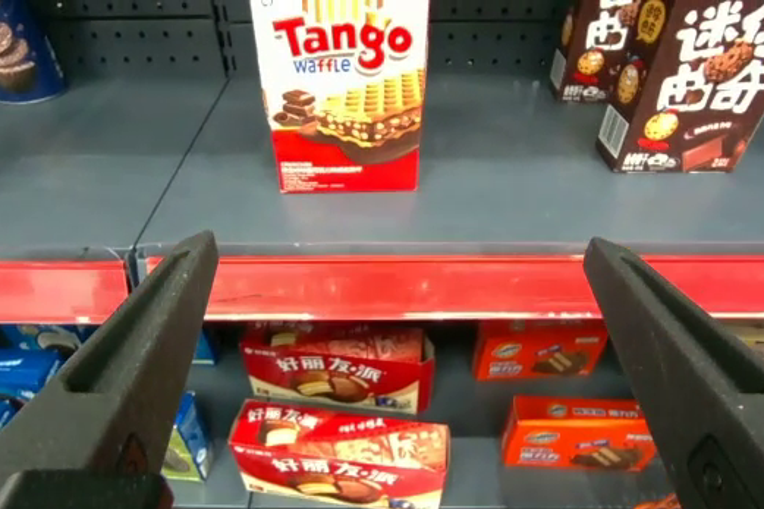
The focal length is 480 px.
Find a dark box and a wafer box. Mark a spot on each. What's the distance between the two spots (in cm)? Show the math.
Dark box: at (713, 49), depth ~ 26.9 cm
Wafer box: at (340, 46), depth ~ 25.1 cm
Gap in the image plane ~ 21.0 cm
Depth gap = 26.9 - 25.1 = 1.8 cm
Distance = sqrt(gap in the image plane**2 + depth gap**2) = sqrt(21.0**2 + 1.8**2) = 21.1 cm
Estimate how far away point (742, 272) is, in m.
0.27
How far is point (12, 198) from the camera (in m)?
0.31
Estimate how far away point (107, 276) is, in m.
0.27
